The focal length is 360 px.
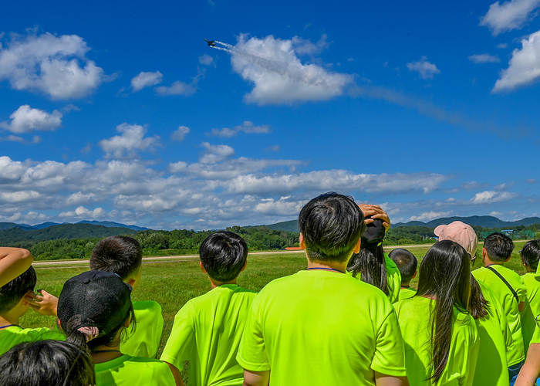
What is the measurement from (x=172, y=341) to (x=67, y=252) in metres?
46.3

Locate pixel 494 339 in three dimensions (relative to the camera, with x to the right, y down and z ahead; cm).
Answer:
(189, 123, 307)

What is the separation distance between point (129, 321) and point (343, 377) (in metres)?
1.30

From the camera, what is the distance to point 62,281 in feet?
63.7

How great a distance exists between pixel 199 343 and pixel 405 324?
1.58 meters

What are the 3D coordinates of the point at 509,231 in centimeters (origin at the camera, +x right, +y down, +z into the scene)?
(5158, 822, 7844)

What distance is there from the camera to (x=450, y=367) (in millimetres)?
2672

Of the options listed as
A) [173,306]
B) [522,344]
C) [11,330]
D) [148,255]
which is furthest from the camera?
[148,255]

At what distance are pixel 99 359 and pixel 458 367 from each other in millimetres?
2482

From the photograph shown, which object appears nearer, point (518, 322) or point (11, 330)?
point (11, 330)

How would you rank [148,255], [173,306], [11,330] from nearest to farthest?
[11,330], [173,306], [148,255]

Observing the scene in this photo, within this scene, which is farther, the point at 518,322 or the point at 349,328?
the point at 518,322

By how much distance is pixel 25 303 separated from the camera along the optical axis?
2.90m

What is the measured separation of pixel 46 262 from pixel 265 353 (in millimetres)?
36379

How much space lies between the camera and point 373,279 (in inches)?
137

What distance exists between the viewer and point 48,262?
3353 cm

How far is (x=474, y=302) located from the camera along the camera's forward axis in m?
3.07

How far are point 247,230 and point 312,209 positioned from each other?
64.2m

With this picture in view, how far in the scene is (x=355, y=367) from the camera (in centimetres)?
201

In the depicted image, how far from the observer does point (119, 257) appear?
3072mm

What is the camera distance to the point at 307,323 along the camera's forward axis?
2031 millimetres

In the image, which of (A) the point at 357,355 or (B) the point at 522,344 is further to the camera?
(B) the point at 522,344

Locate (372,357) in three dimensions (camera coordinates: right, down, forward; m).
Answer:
(0.57, 0.92, 2.03)
